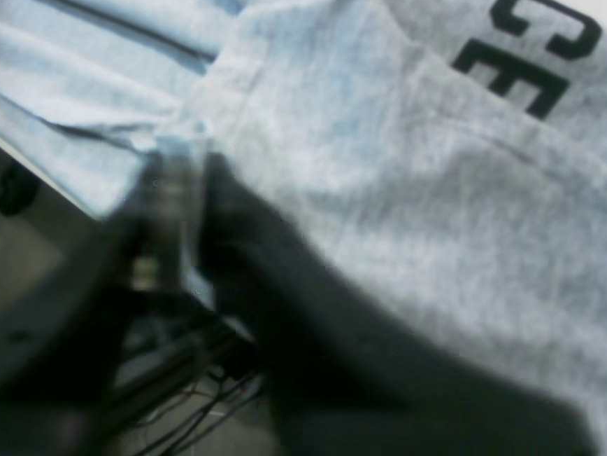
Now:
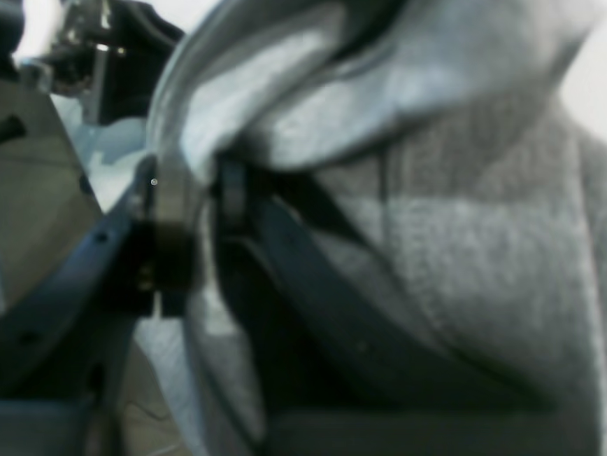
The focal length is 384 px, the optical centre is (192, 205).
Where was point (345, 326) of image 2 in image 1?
on the gripper
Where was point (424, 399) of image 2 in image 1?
on the gripper
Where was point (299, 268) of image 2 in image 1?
on the gripper
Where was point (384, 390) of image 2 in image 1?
on the gripper
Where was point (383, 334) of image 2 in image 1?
on the gripper
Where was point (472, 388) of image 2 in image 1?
on the gripper
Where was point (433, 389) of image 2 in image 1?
on the gripper
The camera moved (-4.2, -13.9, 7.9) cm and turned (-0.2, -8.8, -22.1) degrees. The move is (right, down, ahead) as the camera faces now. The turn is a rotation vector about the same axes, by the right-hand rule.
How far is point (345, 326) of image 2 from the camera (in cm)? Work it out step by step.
Match in image 1: it moves with the camera, so can't triangulate
Depth ≈ 6.0 cm
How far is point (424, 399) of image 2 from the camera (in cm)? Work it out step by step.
Match in image 1: it moves with the camera, so can't triangulate
Depth ≈ 4.8 cm
